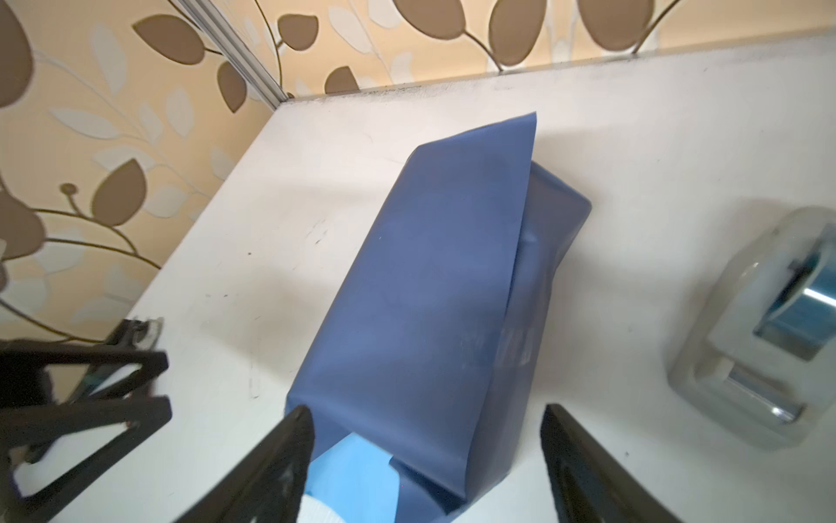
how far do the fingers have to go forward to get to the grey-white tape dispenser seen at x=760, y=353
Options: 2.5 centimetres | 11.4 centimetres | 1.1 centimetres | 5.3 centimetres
5.3 centimetres
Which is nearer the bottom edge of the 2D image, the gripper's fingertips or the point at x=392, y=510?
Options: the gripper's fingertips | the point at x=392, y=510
the point at x=392, y=510
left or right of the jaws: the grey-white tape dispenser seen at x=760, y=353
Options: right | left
right
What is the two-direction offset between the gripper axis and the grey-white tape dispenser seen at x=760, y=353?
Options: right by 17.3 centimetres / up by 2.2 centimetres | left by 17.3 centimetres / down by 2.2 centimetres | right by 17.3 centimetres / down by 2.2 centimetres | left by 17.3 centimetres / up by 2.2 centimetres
right by 17.3 centimetres / down by 2.2 centimetres
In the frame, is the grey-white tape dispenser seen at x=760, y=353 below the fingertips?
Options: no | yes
no
